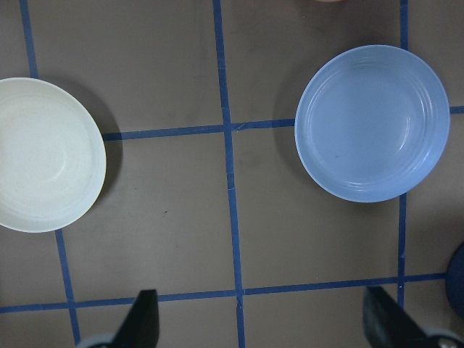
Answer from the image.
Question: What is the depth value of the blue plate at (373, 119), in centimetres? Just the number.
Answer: 45.2

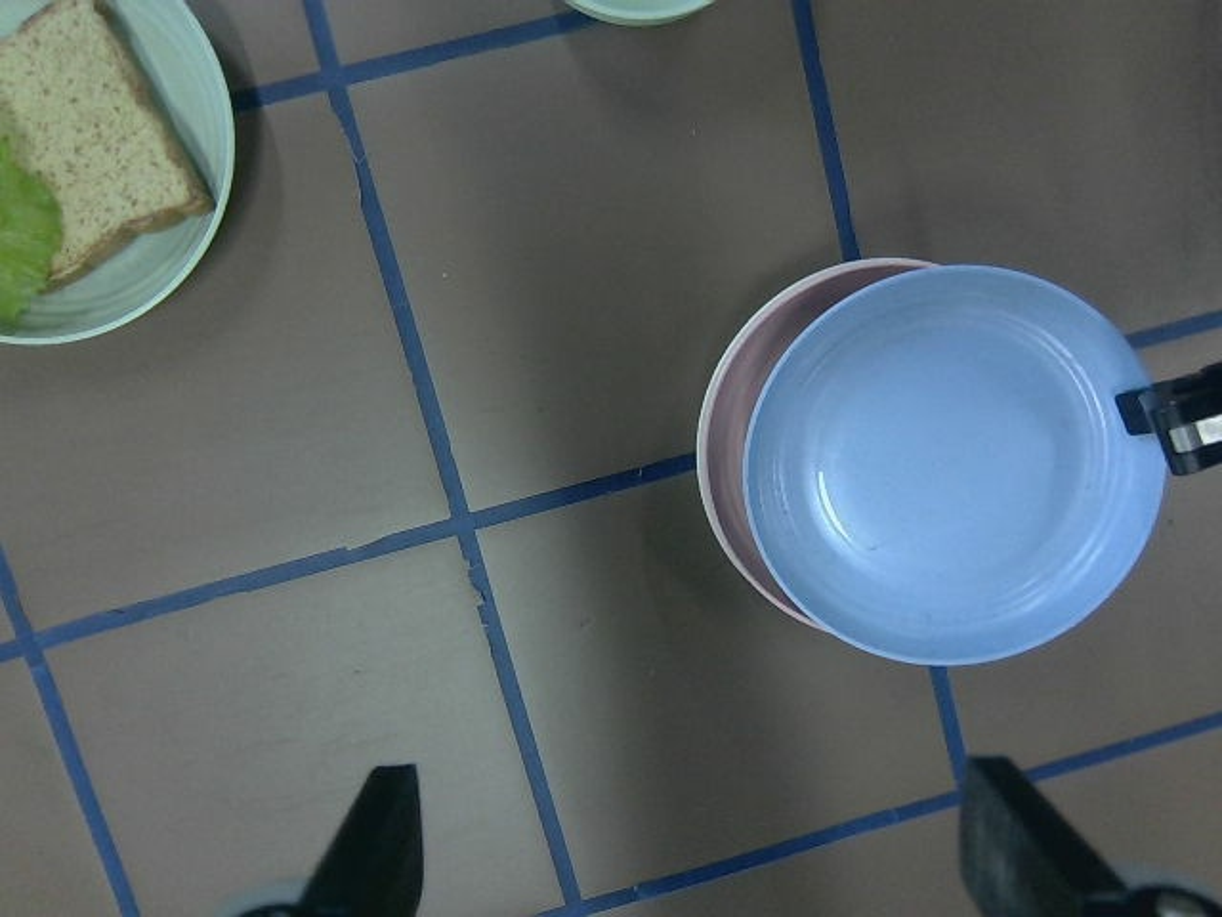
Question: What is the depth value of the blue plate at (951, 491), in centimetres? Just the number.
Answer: 44.3

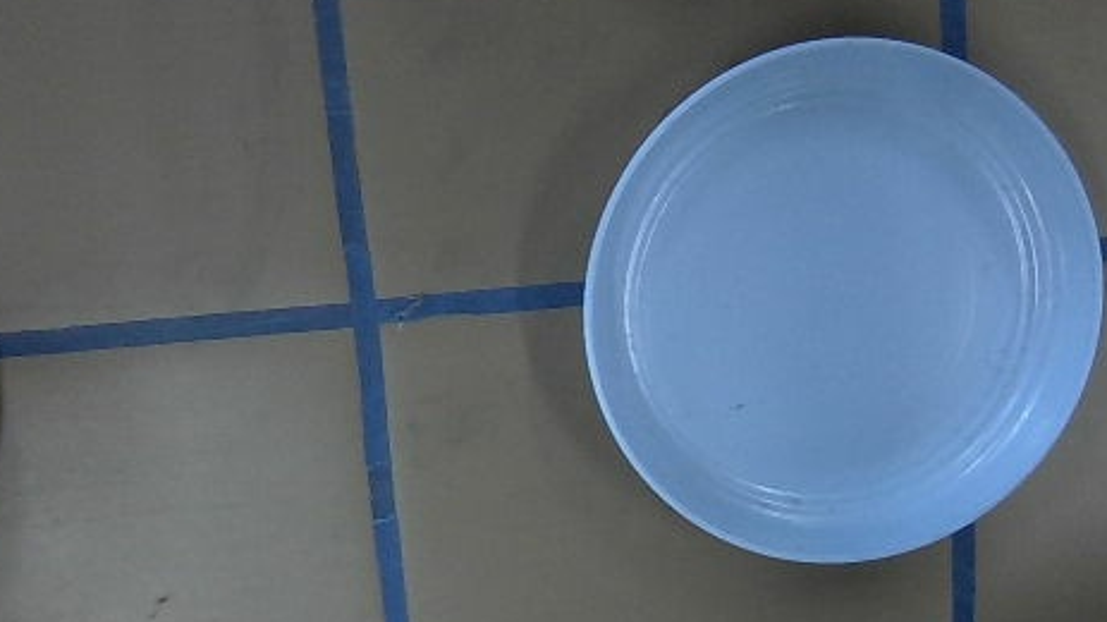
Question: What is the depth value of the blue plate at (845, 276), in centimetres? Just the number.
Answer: 44.4

